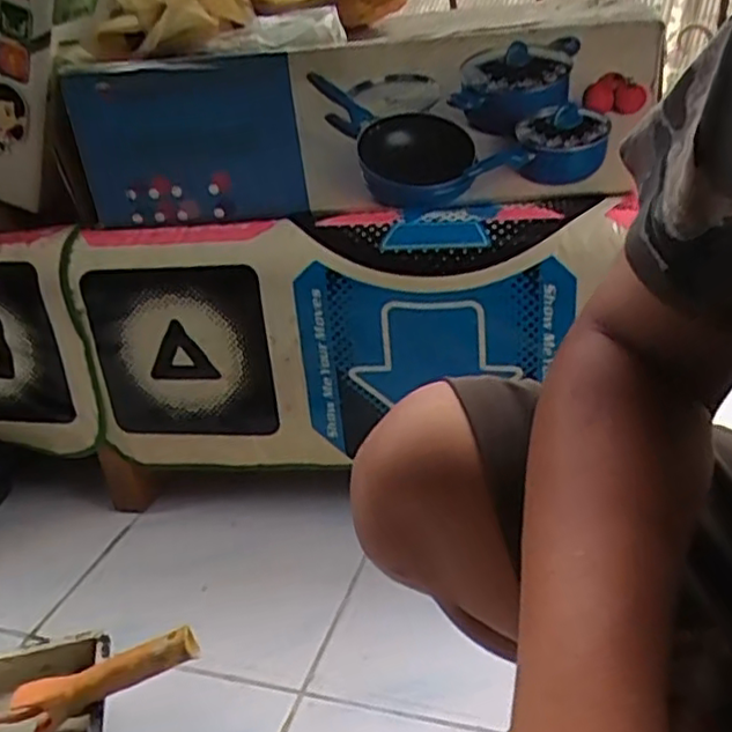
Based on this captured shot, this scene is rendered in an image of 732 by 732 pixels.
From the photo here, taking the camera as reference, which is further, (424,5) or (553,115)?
(424,5)

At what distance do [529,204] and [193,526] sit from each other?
527mm

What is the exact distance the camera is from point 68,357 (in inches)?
32.59

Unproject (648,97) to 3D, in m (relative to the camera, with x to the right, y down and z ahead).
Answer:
(0.281, -0.267, 0.732)

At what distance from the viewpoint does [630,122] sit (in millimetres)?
740

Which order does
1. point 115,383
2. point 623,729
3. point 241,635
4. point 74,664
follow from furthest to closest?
point 115,383
point 241,635
point 74,664
point 623,729

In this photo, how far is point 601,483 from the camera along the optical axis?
280mm

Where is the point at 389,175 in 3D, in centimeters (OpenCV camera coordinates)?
(2.4, -19.6, 76.1)

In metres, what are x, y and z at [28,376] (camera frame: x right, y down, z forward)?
(-0.379, 0.012, 0.842)

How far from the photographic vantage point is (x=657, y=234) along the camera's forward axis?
287 mm

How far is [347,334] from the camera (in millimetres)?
755

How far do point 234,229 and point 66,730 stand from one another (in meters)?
0.484

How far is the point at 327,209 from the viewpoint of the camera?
2.540ft

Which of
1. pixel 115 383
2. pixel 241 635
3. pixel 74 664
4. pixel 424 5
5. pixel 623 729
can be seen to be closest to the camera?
pixel 623 729

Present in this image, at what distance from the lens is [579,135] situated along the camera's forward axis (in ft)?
2.446

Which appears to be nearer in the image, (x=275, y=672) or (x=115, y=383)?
(x=275, y=672)

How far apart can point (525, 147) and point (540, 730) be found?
63.2 cm

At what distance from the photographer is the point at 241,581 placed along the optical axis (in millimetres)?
793

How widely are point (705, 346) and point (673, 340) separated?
0.014 m

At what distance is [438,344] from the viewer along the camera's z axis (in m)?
0.747

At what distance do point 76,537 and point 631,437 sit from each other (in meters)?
0.802

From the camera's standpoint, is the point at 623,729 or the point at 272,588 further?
the point at 272,588

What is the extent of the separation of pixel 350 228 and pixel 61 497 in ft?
1.646
